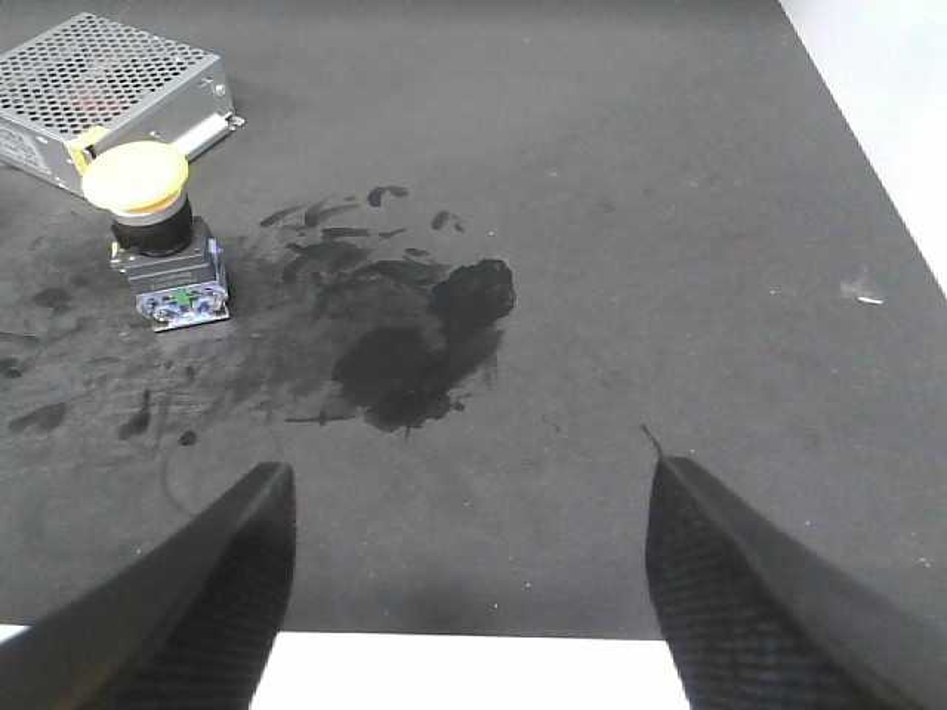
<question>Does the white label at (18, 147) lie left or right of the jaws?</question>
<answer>I'm going with left.</answer>
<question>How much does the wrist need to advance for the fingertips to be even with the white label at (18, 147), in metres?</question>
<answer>Approx. 0.298 m.</answer>
